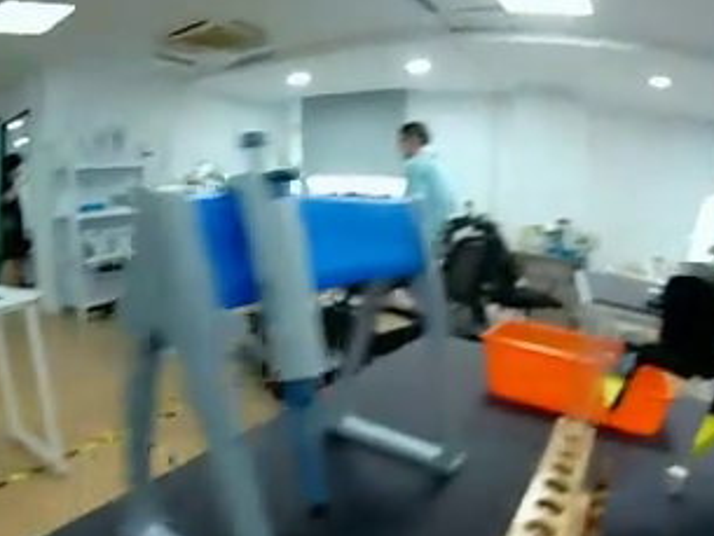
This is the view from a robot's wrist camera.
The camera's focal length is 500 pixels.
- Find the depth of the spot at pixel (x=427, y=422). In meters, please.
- 0.599 meters
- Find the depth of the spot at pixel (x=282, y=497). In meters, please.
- 0.413 meters
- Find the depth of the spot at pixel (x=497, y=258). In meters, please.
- 3.142 meters
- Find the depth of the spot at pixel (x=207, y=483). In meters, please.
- 0.424 meters
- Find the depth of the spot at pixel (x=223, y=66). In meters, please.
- 4.855 meters
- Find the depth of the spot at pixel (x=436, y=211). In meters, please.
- 2.759 meters
